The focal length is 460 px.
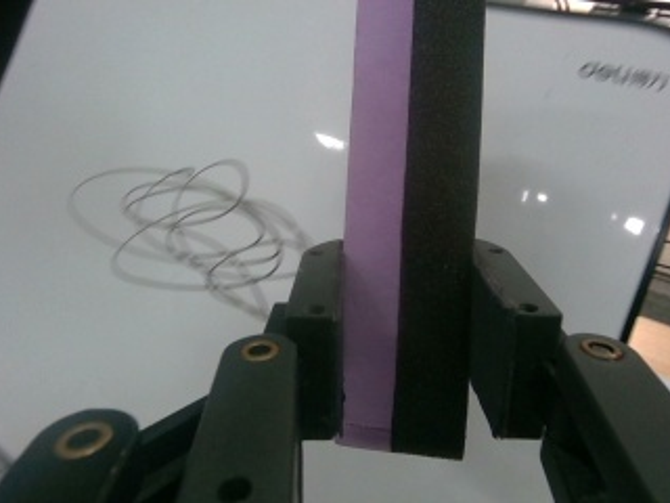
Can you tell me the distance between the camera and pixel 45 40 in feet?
1.010

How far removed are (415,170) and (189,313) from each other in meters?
0.164

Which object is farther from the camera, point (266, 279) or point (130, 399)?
point (130, 399)

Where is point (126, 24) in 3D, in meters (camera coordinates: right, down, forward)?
(-0.123, -0.135, 0.276)

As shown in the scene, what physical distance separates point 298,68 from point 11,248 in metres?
0.212

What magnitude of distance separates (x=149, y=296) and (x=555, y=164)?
0.198 meters

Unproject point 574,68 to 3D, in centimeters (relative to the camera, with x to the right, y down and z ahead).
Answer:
(9.1, -7.0, 16.7)

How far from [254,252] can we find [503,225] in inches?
4.39

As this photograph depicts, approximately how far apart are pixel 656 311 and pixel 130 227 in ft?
5.217

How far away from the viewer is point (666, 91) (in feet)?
0.504

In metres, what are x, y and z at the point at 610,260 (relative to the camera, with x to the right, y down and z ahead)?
(0.097, 0.003, 0.154)

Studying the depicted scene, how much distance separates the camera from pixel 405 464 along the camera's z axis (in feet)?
0.567

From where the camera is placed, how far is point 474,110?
92 millimetres

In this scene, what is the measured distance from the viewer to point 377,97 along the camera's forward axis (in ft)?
0.314

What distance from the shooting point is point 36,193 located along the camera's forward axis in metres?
0.288

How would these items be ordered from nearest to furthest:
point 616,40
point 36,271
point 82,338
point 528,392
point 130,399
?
point 528,392 < point 616,40 < point 130,399 < point 82,338 < point 36,271

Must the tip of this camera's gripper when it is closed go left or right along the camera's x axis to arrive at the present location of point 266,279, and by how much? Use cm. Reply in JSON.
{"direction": "left", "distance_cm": 4.6}

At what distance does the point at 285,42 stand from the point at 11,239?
0.210 meters

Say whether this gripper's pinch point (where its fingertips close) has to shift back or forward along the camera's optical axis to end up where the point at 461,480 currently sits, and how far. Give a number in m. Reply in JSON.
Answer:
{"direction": "forward", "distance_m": 0.052}

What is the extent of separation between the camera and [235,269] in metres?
0.217

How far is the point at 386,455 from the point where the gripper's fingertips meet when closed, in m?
0.098

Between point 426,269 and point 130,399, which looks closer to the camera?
point 426,269

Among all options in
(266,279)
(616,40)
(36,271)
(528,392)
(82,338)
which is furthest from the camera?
(36,271)

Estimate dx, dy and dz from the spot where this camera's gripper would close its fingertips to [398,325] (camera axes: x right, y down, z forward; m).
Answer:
(-0.002, 0.009, -0.019)

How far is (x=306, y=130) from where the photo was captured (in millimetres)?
212

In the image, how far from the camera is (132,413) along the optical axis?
0.753ft

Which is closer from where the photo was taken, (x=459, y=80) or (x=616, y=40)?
(x=459, y=80)
